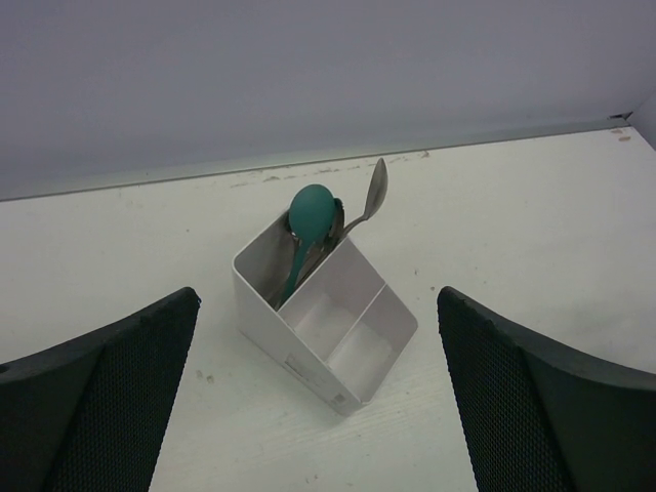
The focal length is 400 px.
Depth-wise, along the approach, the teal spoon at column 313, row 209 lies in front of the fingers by 6 inches.
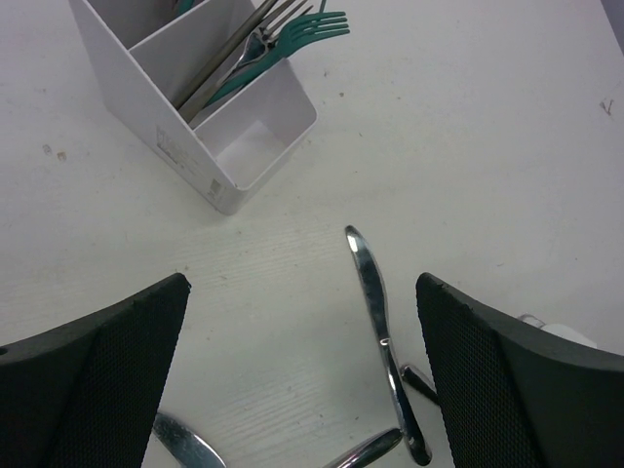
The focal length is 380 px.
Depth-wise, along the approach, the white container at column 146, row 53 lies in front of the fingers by 6 inches.
